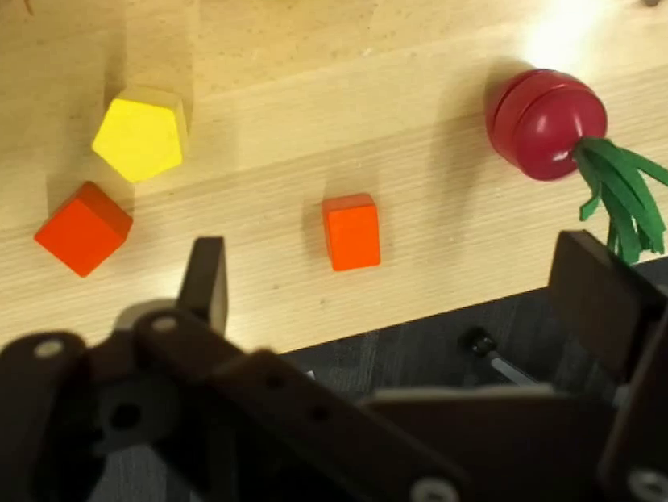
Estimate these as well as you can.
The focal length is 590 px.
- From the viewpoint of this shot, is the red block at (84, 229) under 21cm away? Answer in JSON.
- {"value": false}
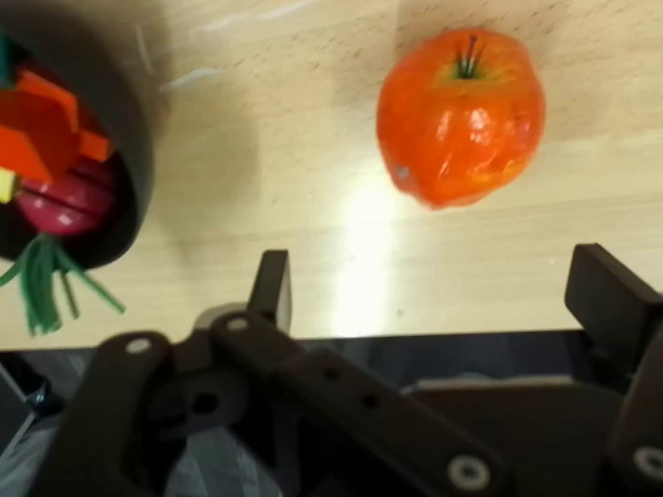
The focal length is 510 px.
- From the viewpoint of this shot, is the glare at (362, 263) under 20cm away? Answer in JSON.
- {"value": false}
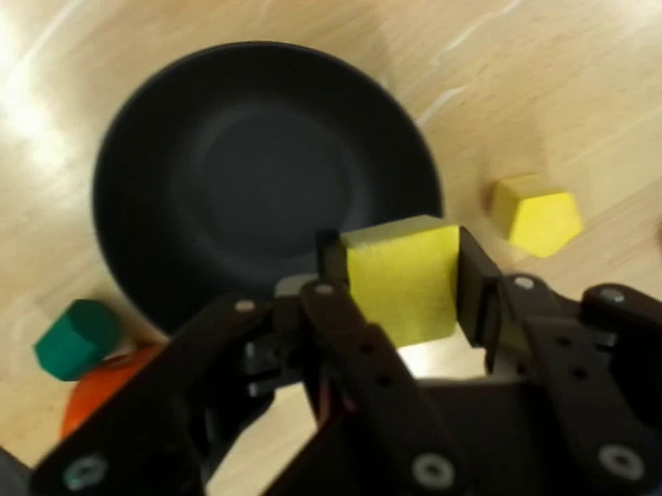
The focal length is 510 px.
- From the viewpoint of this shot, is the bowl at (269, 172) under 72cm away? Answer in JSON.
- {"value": true}
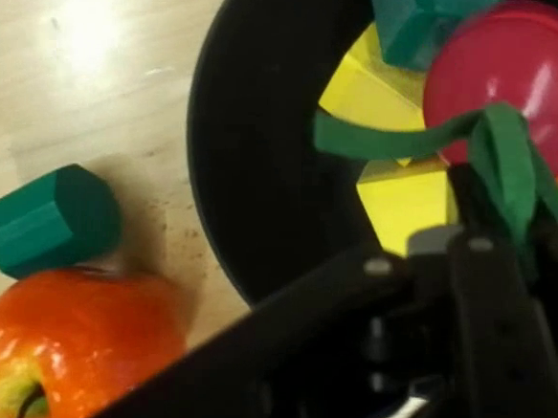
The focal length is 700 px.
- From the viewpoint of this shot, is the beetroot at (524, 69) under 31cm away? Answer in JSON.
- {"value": true}
